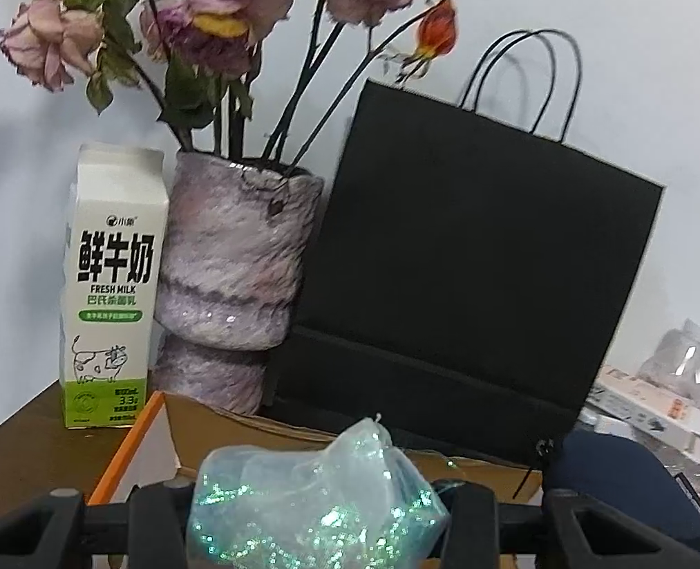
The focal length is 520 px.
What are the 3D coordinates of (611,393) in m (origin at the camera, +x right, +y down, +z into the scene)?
(0.236, 0.092, 0.413)

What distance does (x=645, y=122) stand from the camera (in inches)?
17.61

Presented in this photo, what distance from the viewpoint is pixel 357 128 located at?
37.4 centimetres

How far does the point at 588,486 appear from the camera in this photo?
15.8cm

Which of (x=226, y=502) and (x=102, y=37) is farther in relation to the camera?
(x=102, y=37)

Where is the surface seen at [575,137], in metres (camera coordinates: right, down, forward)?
(0.222, -0.148, 0.460)

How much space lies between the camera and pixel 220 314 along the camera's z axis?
39.2cm

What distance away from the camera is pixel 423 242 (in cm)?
38.7

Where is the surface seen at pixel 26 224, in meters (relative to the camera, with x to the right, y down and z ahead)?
(-0.377, -0.079, 0.519)

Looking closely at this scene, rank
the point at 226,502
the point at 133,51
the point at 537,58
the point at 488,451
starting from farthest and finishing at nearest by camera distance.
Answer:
the point at 537,58 > the point at 488,451 > the point at 133,51 > the point at 226,502

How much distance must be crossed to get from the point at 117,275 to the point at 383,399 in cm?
23.3

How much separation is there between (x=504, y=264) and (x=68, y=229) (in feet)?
1.080

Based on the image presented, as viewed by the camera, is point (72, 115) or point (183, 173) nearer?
point (183, 173)

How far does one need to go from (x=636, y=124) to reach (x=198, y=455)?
512 millimetres

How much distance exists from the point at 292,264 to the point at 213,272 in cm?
6.5

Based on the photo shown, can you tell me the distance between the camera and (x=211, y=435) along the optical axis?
1.195 feet

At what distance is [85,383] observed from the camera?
0.374 m

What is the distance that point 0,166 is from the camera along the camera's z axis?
50.5 cm

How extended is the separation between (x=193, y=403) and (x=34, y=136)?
0.384 m

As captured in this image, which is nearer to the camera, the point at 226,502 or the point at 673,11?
the point at 226,502

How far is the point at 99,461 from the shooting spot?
0.353 metres

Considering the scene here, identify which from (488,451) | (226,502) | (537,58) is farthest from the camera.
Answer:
(537,58)

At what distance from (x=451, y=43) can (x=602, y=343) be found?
0.259 m
